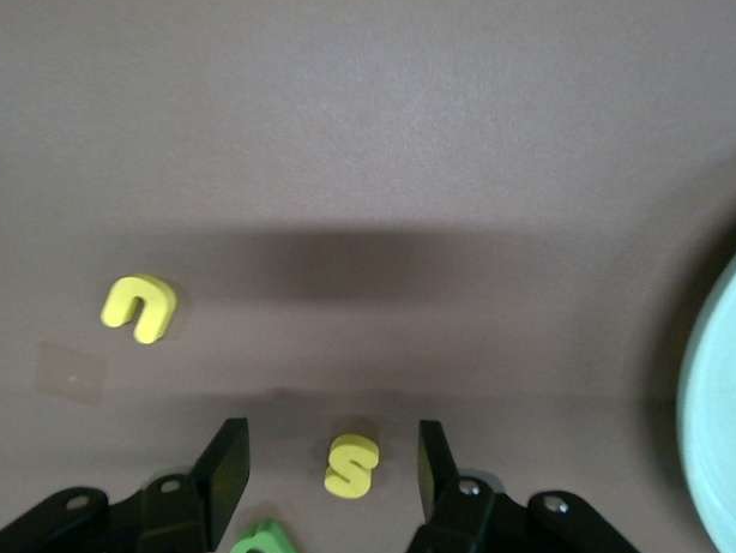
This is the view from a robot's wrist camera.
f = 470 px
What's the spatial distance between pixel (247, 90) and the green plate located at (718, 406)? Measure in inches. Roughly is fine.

8 inches

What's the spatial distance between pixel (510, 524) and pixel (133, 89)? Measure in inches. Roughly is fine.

7 inches

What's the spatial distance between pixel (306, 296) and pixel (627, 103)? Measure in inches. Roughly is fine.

6 inches

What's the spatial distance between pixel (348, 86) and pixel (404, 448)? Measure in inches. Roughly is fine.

6 inches

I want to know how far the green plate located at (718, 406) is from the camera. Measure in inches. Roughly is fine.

7 inches

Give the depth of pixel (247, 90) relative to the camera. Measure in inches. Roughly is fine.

7 inches

